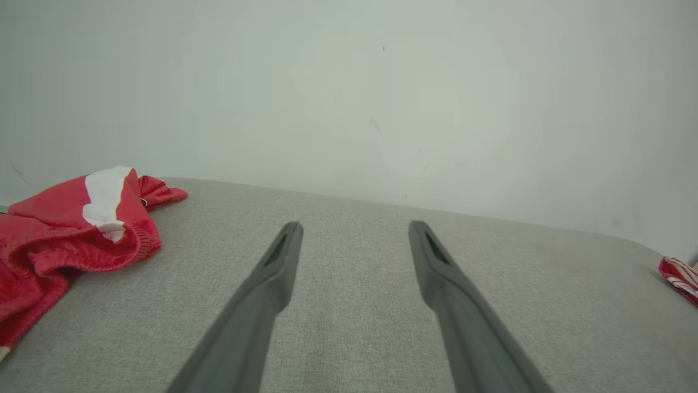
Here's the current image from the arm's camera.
<question>Give me the direct distance from pixel 268,218 to pixel 77,203. I need it in mm. Reply in plain English.</question>
<answer>181 millimeters or so.</answer>
<question>Give me the direct distance from pixel 442,118 to pixel 338,210. I need it in mm. Reply in plain English.</question>
<answer>416 millimeters or so.</answer>
<question>Give me the direct distance from pixel 567,107 to pixel 203,106. I need it in mm. Reply in plain English.</question>
<answer>883 millimeters or so.</answer>
<question>Of the two, pixel 203,106 and pixel 255,205, which one is farther back? Reply in plain English.</question>
<answer>Pixel 203,106, by depth.</answer>
<question>Please tell me whether pixel 567,107 or pixel 77,203 is farther from the camera. Reply in plain English.</question>
<answer>Pixel 567,107 is farther.</answer>
